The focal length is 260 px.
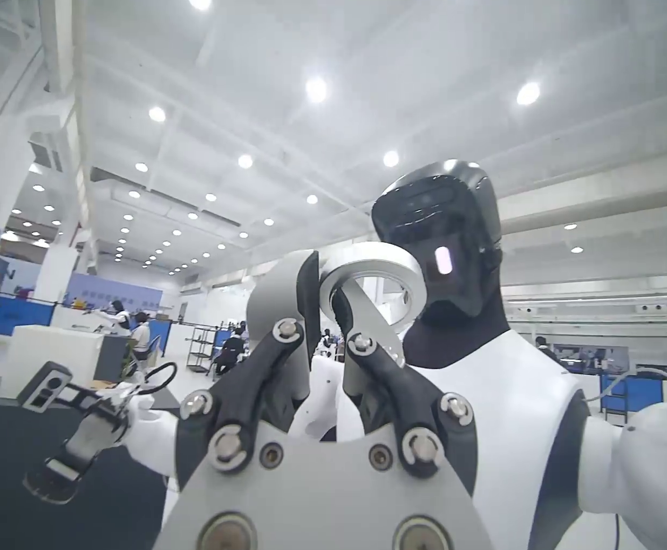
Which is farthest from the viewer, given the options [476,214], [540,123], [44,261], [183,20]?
[44,261]

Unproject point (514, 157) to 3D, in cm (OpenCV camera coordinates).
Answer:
(290.6, -189.3, 408.4)

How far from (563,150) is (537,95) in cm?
119.8

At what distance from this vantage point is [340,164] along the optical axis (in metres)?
4.643

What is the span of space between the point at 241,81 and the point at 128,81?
5.711 ft

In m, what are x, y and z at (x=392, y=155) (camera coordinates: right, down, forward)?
(1.000, -2.022, 4.368)

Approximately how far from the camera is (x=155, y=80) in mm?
3441

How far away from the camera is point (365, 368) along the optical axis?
0.084 meters

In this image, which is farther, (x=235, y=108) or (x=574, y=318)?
(x=574, y=318)

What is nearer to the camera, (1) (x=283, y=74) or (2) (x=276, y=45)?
(2) (x=276, y=45)

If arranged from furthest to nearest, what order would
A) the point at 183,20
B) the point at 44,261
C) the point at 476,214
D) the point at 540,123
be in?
the point at 44,261, the point at 540,123, the point at 183,20, the point at 476,214

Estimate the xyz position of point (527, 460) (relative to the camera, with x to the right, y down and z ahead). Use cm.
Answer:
(17.5, 16.7, 22.0)

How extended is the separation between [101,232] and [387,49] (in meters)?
8.326

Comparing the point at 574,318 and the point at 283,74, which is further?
the point at 574,318

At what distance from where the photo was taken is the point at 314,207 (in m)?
5.989

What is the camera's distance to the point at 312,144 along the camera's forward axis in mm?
4318

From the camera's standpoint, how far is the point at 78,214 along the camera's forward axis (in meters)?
5.567

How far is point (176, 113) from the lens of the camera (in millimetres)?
3952

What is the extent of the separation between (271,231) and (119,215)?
405.6cm

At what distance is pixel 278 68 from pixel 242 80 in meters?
0.558

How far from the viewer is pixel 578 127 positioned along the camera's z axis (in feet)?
11.441

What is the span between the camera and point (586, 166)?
159.36 inches

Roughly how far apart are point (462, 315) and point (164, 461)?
0.584m
